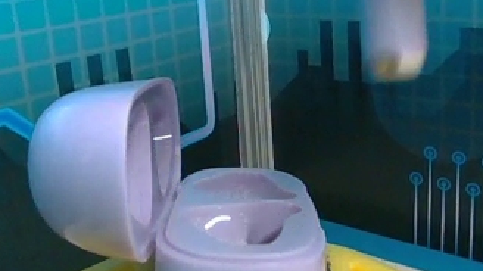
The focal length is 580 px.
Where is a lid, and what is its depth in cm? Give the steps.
Pixel: (103, 165)
Endpoints: (101, 86), (107, 255)
Span in pixels = √((107 − 101)² + (255 − 86)²) = 169 px
True span ≈ 2.0 cm
Distance = focal length × true span / span in pixels = 580 × 2.0 / 169 = 6.9 cm
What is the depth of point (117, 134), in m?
0.065
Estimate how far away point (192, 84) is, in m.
0.806
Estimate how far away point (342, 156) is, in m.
0.829
